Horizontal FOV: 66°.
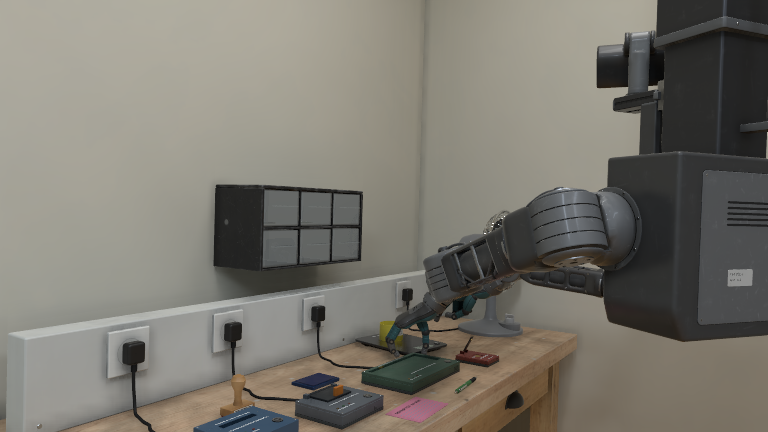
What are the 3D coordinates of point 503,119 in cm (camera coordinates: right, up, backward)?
(42.3, 34.2, -208.6)

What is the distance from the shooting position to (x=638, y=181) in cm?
86.7

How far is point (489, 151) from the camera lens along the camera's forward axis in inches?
83.25

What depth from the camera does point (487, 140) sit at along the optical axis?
2119mm

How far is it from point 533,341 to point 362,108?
0.917 m

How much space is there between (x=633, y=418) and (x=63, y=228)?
1686mm

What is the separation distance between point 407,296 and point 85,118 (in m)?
1.081

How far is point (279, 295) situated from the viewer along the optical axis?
57.46 inches

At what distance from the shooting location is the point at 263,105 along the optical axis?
5.131 feet

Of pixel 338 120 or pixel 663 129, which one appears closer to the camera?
pixel 663 129

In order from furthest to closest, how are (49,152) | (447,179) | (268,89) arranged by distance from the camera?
(447,179) > (268,89) > (49,152)

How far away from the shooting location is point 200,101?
139.2 centimetres

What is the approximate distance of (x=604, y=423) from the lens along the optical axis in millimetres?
1895

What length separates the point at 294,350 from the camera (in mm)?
1488

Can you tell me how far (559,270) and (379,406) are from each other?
1.955ft

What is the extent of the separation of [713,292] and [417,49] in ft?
5.298

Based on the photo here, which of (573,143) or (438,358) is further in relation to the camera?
(573,143)

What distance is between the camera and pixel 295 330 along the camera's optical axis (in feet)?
4.884

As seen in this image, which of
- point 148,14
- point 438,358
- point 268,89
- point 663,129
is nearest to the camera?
point 663,129

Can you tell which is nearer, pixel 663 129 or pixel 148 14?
pixel 663 129

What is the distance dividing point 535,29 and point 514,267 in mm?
1355

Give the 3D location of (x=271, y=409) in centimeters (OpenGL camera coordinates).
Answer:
(-21.7, -37.3, -113.7)

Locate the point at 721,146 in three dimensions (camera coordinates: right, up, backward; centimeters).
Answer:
(50.1, 10.3, -87.5)
